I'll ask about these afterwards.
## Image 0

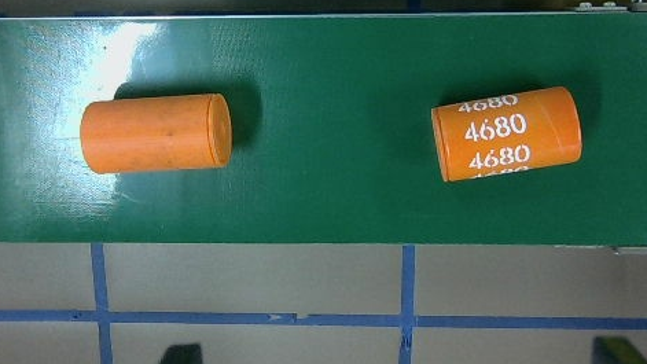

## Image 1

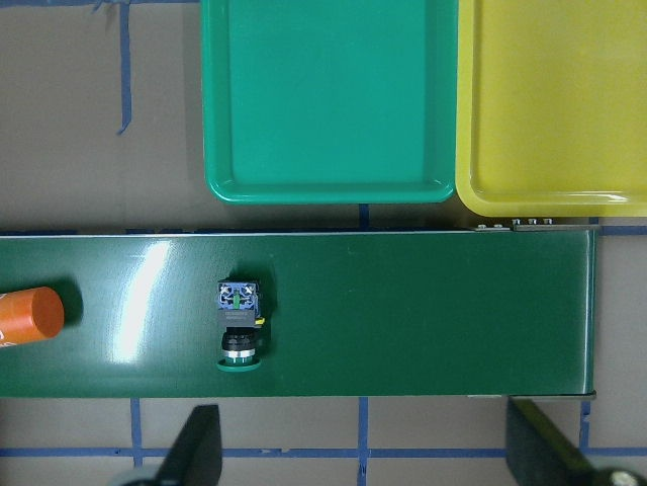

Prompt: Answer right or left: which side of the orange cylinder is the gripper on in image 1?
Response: Right.

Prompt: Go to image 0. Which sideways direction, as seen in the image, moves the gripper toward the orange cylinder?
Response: Right.

